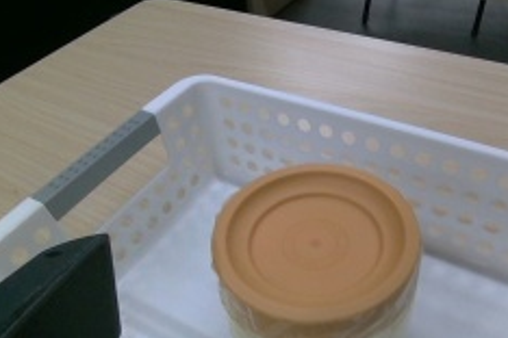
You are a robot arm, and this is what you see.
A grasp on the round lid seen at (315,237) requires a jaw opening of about 0.08 metres.
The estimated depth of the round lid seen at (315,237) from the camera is 0.19 metres.
